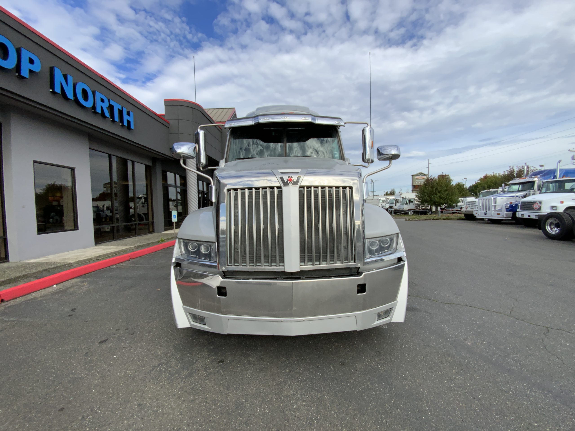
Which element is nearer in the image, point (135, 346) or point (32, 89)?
point (135, 346)

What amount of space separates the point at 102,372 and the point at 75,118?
25.4 ft

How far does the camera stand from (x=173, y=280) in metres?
2.42

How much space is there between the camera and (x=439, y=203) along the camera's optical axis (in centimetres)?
3023

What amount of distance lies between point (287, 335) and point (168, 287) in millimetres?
3305

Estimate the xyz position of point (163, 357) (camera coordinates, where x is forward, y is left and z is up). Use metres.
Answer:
(2.62, 1.20, -1.38)

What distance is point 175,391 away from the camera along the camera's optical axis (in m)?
2.14

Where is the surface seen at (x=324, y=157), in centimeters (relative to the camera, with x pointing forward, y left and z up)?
(360, -50, 78)

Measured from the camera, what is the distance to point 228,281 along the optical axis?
2168mm

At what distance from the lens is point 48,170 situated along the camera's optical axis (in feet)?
24.9

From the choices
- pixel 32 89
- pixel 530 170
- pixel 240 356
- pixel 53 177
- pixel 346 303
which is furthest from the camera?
pixel 530 170

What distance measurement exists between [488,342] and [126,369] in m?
3.53

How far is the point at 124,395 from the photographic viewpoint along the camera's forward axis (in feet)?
6.90

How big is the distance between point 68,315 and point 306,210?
3.72 metres

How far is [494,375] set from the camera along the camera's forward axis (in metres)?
2.25

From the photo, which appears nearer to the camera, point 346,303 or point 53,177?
point 346,303

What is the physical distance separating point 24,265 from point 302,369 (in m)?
7.25

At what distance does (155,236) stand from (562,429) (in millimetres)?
12947

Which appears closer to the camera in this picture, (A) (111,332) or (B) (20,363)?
(B) (20,363)

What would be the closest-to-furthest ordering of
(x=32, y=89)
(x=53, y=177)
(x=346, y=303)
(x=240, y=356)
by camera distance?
(x=346, y=303) < (x=240, y=356) < (x=32, y=89) < (x=53, y=177)

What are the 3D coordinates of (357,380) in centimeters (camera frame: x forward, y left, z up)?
(224, -58, -137)

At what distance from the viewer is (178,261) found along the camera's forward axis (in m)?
2.42

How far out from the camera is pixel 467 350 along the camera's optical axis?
264 cm
